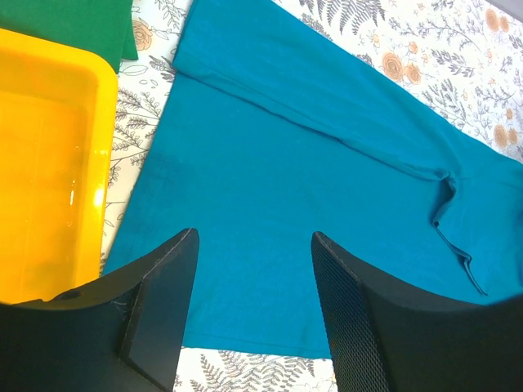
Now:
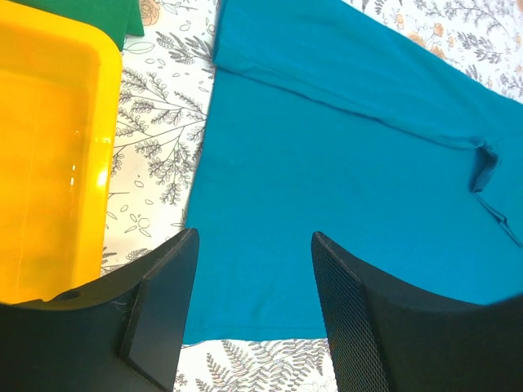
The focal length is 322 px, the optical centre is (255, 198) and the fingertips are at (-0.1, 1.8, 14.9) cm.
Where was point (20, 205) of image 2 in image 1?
[24, 214]
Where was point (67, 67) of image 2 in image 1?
[68, 89]
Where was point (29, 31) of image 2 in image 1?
[35, 59]
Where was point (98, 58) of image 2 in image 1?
[96, 80]
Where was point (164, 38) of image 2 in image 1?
[157, 61]
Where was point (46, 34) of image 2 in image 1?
[51, 61]
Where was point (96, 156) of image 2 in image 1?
[94, 167]
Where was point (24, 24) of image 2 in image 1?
[31, 53]
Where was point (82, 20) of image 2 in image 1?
[82, 48]
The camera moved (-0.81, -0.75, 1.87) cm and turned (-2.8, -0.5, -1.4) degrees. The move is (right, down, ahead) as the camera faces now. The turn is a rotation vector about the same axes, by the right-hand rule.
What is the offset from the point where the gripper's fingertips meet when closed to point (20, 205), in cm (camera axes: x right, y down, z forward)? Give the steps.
Match in image 1: (24, 214)
Lens distortion: small
Corrected for the turn = (24, 214) rotated by (2.8, 0.5, 1.4) degrees = (28, 193)
Parallax in y = 193 - 205 = -12 px
Pixels from centre = 193 - 198 = -5 px
Depth = (focal length · move down - pixels from centre · move ahead) / parallax = (322 · (-0.75) - (-5) · 1.87) / (-12) = (-241.5 - (-9.35)) / (-12) = -232.15 / (-12) = 19.3 cm
Right of the camera ≈ -14.3 cm
Down from the camera ≈ 0.4 cm
From the fingertips = (right, down, depth) - fingertips = (-14.3, 0.4, 19.3) - (-0.1, 1.8, 14.9) = (-14.2, -1.4, 4.4) cm
If I closed now, would that point be between the fingertips? no
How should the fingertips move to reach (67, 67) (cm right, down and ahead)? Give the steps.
Match in image 1: (68, 89)
Lens distortion: small
Corrected for the turn = (68, 89) rotated by (2.8, 0.5, 1.4) degrees = (71, 67)
Parallax in x = 71 - 67 = 4 px, too small to triangulate
Depth by eye ≈ 19.0 cm
Right of the camera ≈ -11.3 cm
Down from the camera ≈ -7.9 cm
From the fingertips = (right, down, depth) - fingertips = (-11.3, -7.9, 19.0) - (-0.1, 1.8, 14.9) = (-11.2, -9.7, 4.1) cm
If I closed now, would that point be between the fingertips? no
